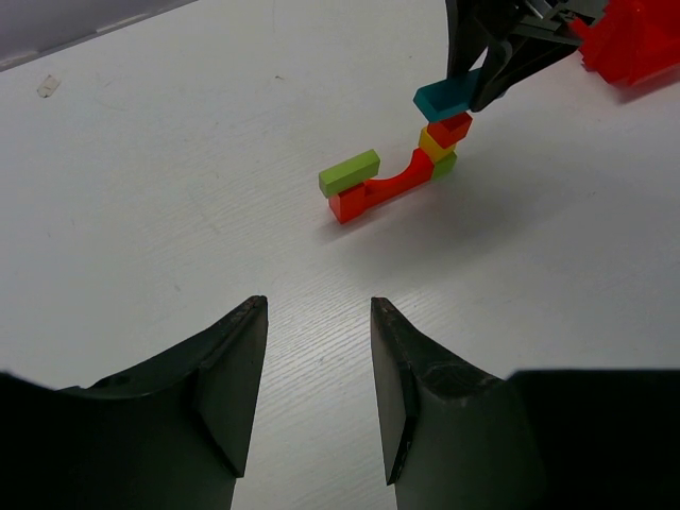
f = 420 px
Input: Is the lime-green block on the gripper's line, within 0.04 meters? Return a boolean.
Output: false
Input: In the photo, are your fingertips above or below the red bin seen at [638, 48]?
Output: below
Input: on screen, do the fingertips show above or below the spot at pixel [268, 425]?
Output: above
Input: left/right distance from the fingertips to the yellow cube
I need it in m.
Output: 0.093 meters to the right
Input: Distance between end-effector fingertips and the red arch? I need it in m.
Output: about 0.259 meters
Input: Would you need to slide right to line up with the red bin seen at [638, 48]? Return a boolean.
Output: true
